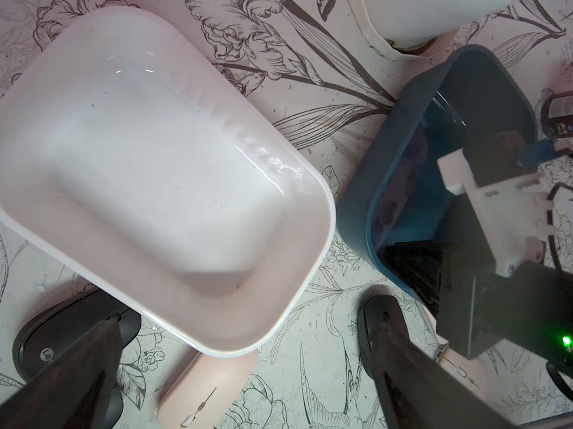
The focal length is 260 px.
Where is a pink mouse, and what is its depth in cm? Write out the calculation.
Position in the image: (207, 389)
Edges: (183, 369), (230, 406)
Size in pixels = √((230 - 183)² + (406 - 369)²) = 60 px
True size ≈ 5.9 cm
Distance = focal length · true size / size in pixels = 260 · 5.9 / 60 = 25.6 cm
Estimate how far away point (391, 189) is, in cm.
32.2
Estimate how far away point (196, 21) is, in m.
0.255
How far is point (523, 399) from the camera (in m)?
0.414
